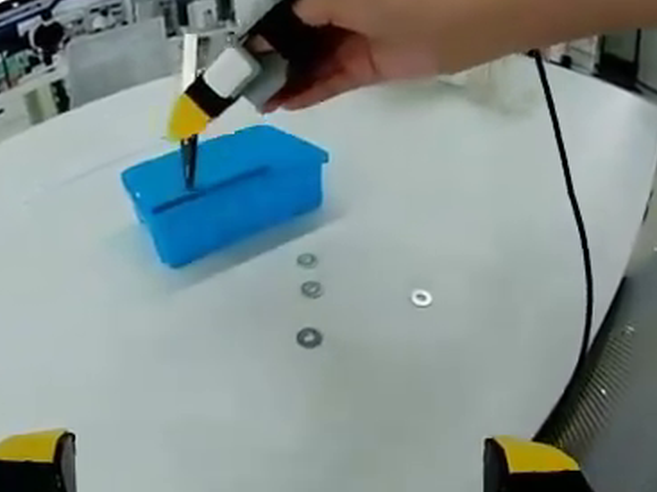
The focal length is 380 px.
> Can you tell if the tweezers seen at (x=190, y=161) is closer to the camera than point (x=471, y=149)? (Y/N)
Y
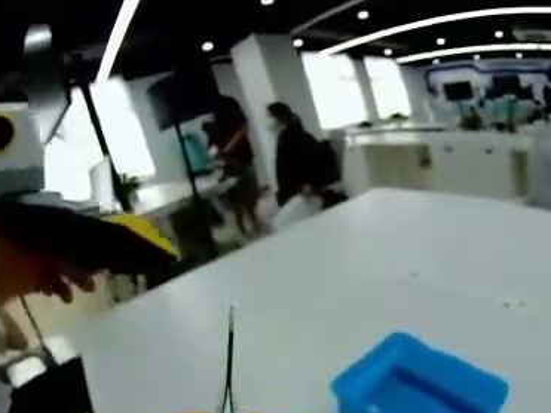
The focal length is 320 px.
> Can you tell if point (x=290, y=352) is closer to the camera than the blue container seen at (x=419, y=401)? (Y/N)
N
